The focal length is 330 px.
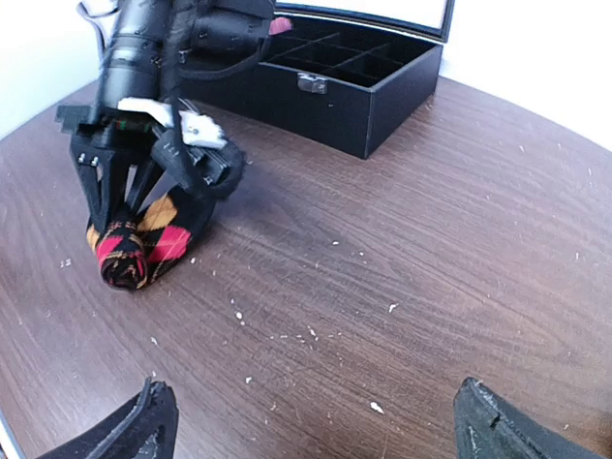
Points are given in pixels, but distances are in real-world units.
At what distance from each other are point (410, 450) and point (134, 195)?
0.262m

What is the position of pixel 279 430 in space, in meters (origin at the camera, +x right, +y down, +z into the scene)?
(-0.015, 0.111, 0.158)

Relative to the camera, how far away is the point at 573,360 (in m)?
0.170

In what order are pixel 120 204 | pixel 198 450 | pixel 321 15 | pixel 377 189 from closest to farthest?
1. pixel 198 450
2. pixel 120 204
3. pixel 377 189
4. pixel 321 15

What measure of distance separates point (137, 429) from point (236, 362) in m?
0.120

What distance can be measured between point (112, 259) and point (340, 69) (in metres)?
0.318

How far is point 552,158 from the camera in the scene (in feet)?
1.107

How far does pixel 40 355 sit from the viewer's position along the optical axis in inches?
6.91

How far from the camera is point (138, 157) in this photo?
0.223 metres

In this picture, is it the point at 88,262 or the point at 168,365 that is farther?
the point at 88,262

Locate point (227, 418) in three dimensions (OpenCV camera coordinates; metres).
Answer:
(-0.045, 0.107, 0.162)

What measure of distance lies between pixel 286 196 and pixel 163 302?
0.447 ft

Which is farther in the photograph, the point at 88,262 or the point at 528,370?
the point at 88,262

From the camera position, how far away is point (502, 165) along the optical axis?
320mm

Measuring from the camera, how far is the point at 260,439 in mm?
154

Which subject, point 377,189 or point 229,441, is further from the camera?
point 377,189

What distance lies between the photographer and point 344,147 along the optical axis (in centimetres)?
32.7

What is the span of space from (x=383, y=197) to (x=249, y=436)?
8.49 inches

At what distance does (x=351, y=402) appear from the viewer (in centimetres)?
16.9

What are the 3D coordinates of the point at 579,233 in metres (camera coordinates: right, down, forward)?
(0.275, 0.005, 0.251)

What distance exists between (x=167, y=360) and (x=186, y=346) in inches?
0.64

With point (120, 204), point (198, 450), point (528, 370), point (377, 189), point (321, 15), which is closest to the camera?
point (198, 450)

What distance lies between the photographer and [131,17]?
0.178m
